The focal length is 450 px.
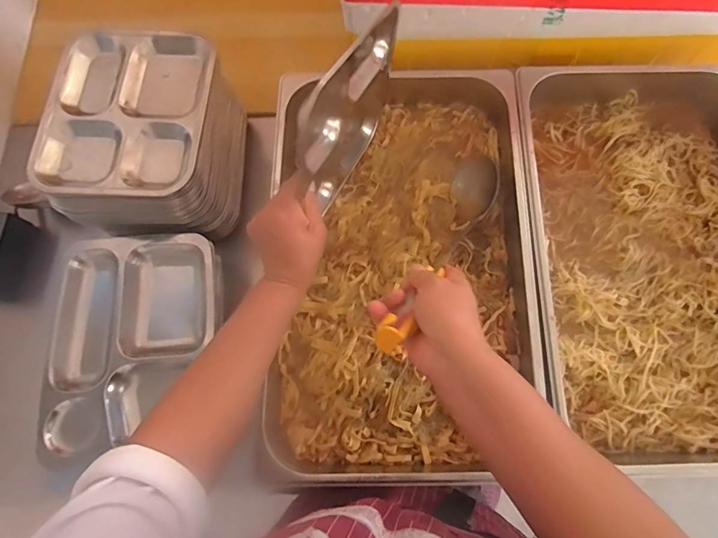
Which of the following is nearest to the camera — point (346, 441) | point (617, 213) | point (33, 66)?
point (346, 441)

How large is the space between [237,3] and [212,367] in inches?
31.44

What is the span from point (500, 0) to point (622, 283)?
15.50 inches

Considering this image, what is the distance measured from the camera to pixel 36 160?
59.8cm

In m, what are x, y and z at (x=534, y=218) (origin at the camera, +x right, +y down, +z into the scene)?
(0.218, -0.063, 0.543)

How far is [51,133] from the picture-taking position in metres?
0.615

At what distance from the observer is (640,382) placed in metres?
0.528

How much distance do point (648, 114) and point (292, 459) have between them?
0.691 m

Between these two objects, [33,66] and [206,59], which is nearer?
[206,59]

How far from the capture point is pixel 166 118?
2.014ft

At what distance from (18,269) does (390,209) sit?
1.908 ft

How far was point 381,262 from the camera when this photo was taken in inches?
22.98

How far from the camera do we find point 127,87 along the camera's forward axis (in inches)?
24.95

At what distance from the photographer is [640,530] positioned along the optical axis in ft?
0.821

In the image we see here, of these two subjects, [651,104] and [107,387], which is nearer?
[107,387]

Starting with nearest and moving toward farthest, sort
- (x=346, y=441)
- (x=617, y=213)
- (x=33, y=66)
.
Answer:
(x=346, y=441) < (x=617, y=213) < (x=33, y=66)

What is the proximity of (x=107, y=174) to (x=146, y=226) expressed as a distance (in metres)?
0.083

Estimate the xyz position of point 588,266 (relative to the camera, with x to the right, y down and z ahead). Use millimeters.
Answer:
(312, -4, 587)

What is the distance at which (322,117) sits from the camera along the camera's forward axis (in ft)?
1.541

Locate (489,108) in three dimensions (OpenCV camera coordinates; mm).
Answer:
(189, -230, 636)

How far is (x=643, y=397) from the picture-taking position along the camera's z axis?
20.58 inches

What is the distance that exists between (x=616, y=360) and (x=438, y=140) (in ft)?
1.234

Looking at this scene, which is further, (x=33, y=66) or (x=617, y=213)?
(x=33, y=66)
